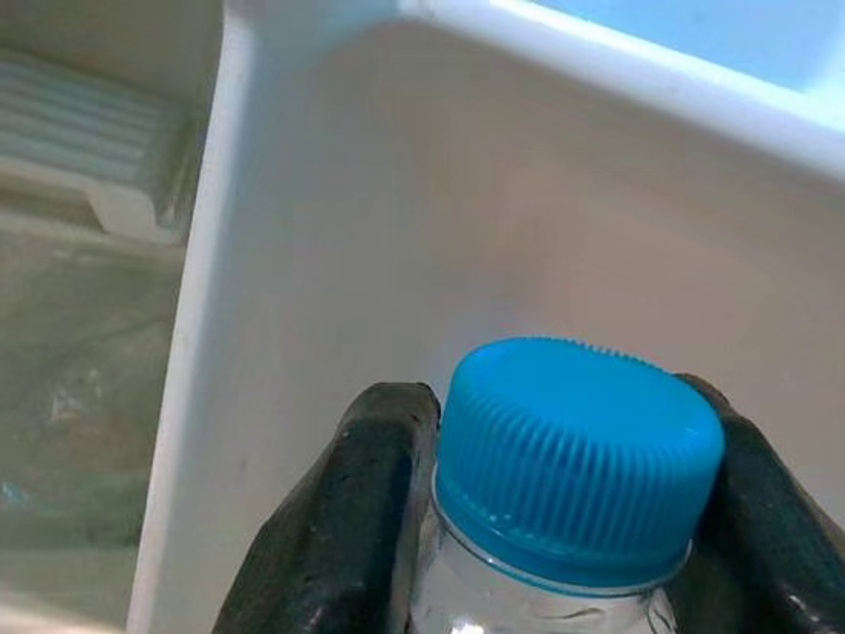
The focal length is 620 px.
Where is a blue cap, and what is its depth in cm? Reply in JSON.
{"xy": [579, 455], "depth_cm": 6.0}
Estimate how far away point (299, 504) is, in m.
0.07
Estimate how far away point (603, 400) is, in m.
0.07
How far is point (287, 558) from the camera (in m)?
0.06
